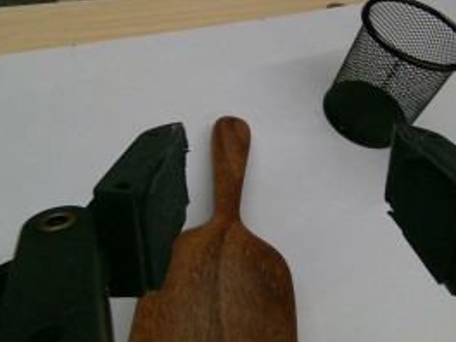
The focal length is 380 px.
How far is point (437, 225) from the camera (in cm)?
8.4
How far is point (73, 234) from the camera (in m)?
0.065
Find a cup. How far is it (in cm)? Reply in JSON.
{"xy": [399, 75], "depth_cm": 27.5}
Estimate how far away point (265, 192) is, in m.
0.283
